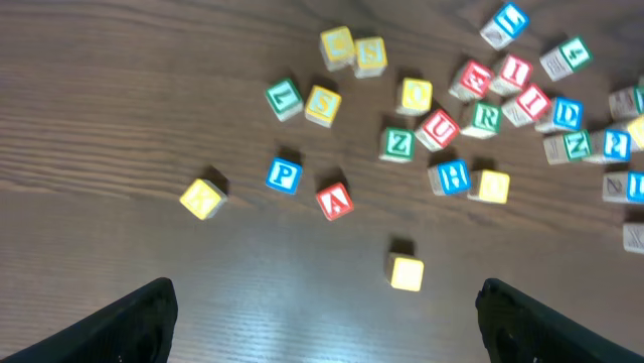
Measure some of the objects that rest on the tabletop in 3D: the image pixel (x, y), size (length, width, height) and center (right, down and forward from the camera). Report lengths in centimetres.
- yellow letter block: [406, 272]; [3.5, 3.3, 3.1]; [8.7, 9.5, 35.0] cm
- yellow letter block: [322, 106]; [3.4, 3.2, 3.1]; [0.0, -7.7, 35.4] cm
- yellow letter block: [337, 49]; [3.5, 3.4, 3.1]; [1.5, -14.2, 35.7] cm
- red letter block: [439, 129]; [3.4, 3.4, 3.0]; [12.3, -5.4, 35.8] cm
- yellow letter block: [415, 96]; [3.4, 3.3, 3.1]; [9.9, -9.0, 35.8] cm
- yellow letter block: [371, 61]; [3.4, 3.2, 3.0]; [5.1, -13.3, 35.8] cm
- yellow letter block: [487, 186]; [3.3, 3.2, 3.1]; [18.1, 0.7, 35.7] cm
- red letter block: [473, 81]; [3.5, 3.4, 3.0]; [16.3, -10.9, 36.1] cm
- red letter block: [524, 109]; [3.3, 3.3, 3.1]; [22.6, -8.3, 36.3] cm
- red letter block: [513, 74]; [3.5, 3.3, 3.1]; [20.7, -11.6, 36.3] cm

